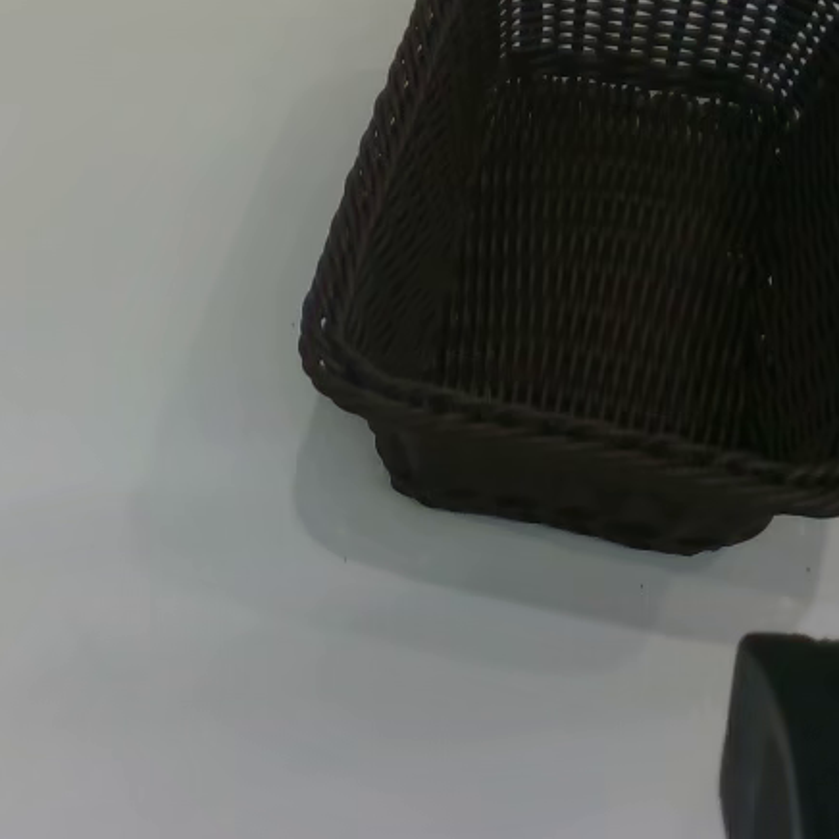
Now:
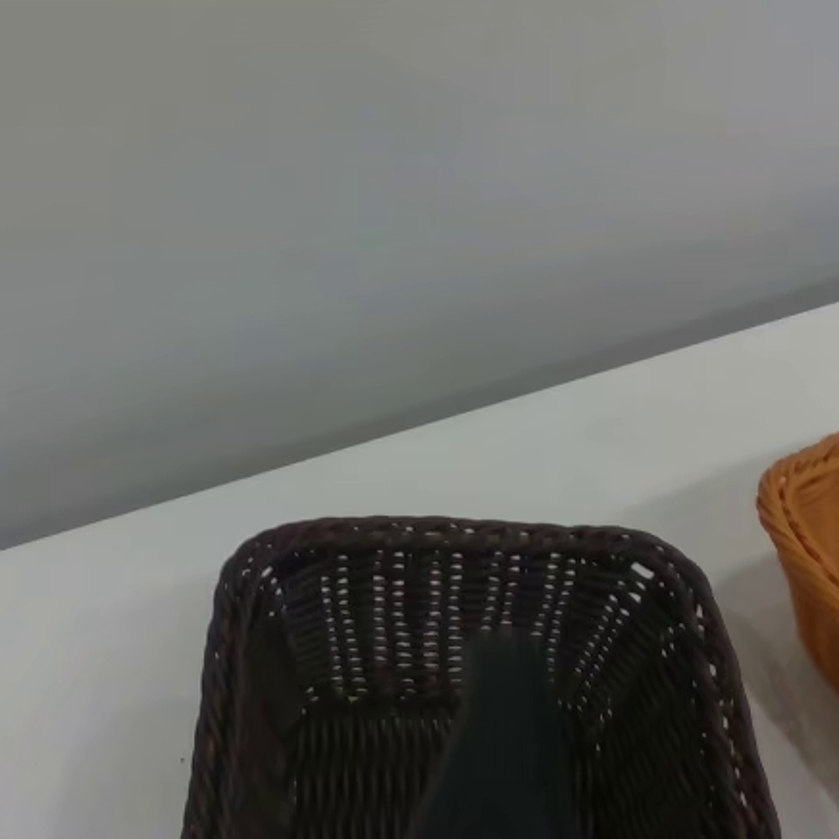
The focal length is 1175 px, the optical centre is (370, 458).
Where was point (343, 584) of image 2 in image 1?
out of view
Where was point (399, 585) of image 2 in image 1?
out of view
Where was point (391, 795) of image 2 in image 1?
[651, 113]
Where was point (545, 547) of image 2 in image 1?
out of view
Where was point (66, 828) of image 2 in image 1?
[352, 77]
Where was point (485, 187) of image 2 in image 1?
out of view
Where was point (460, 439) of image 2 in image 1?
out of view
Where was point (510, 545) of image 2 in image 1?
out of view
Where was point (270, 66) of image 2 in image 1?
out of view
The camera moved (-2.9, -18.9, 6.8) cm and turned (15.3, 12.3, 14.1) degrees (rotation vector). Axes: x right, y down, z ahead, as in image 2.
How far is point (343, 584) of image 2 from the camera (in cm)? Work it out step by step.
Same point in image 1: out of view, so can't triangulate
Depth: about 57.0 cm
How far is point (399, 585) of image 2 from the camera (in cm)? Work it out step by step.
Same point in image 1: out of view, so can't triangulate
Depth: about 57.3 cm
